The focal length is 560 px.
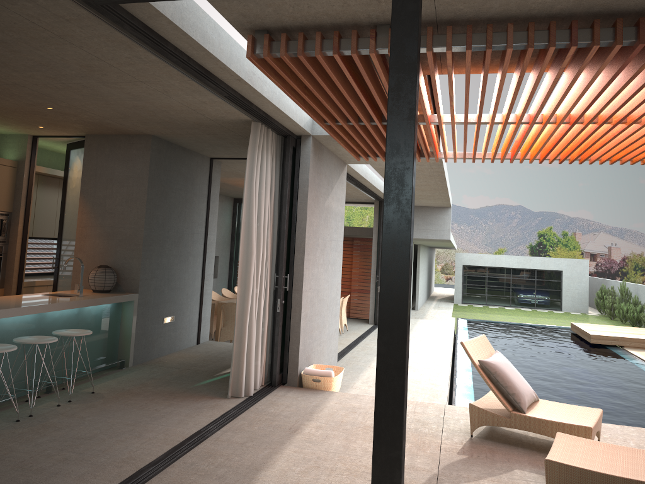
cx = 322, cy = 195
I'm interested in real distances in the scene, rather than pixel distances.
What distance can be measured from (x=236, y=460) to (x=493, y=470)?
1.95 meters

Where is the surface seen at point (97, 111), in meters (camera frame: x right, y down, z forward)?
(-2.47, -0.91, 6.10)

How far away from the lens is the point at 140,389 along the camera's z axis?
19.4 feet

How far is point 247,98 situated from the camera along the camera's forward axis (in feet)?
17.1

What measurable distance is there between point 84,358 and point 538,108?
17.9ft

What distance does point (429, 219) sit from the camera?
1582 cm

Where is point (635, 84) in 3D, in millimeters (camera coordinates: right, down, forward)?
(2117, -752, 3768)

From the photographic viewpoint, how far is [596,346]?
12965 millimetres

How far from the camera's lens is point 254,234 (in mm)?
5999

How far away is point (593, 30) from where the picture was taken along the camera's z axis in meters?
3.03

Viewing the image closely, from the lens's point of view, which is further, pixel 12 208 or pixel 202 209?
pixel 202 209

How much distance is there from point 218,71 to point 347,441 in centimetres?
325

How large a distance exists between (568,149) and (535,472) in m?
3.38

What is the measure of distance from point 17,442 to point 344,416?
2.81 m

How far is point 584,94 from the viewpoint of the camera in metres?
3.88

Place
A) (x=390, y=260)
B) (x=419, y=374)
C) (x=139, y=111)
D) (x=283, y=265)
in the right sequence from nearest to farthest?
(x=390, y=260)
(x=139, y=111)
(x=283, y=265)
(x=419, y=374)

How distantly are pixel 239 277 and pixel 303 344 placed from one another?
132 centimetres

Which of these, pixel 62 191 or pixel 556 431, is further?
pixel 62 191

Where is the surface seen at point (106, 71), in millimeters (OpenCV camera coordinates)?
(-1788, -1022, 4599)

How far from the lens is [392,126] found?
2418mm

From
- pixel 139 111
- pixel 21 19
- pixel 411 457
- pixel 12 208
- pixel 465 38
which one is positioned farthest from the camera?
pixel 12 208

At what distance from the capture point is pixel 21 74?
15.8 feet

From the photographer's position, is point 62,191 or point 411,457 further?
point 62,191
